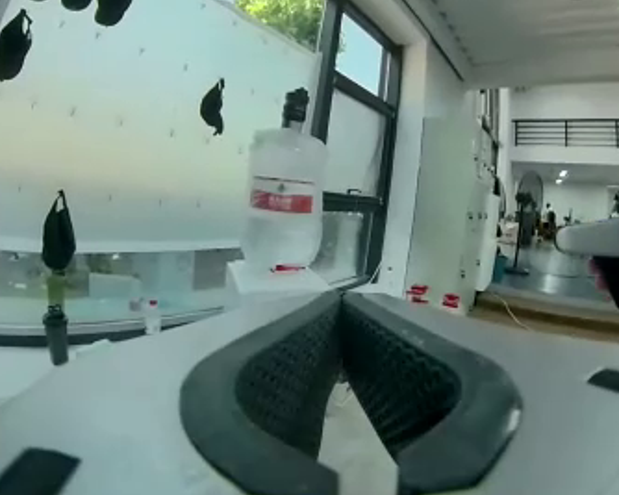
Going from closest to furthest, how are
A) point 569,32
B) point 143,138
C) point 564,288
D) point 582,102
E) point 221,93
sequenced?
1. point 143,138
2. point 221,93
3. point 569,32
4. point 564,288
5. point 582,102

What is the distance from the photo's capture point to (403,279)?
227.6cm

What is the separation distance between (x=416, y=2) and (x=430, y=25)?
34.9cm

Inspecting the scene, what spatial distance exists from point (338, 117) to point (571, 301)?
9.703 feet

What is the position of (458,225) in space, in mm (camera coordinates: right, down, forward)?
(1107, -120, 1942)

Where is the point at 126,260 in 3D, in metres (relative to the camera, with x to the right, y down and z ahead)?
(-0.775, 0.092, 1.135)

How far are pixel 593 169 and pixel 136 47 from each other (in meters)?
8.275

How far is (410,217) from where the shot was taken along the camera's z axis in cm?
218.9

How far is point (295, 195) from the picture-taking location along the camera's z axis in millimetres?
837

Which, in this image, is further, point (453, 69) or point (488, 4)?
point (453, 69)

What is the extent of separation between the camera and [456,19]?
1775 millimetres

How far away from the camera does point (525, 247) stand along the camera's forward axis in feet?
13.080

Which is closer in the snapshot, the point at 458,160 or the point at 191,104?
the point at 191,104

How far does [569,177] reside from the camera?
496.1 cm

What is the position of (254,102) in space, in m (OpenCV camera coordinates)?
(-0.303, -0.738, 1.317)

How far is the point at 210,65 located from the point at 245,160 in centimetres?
50.6

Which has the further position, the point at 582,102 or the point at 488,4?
the point at 582,102

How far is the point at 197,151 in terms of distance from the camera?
1201 millimetres

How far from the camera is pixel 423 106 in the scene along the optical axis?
1.996m

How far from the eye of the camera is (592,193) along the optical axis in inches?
183.22

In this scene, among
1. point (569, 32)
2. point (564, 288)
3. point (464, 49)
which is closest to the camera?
point (569, 32)

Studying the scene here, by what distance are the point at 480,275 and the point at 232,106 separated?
2735mm

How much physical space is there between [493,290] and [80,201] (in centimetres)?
344.9
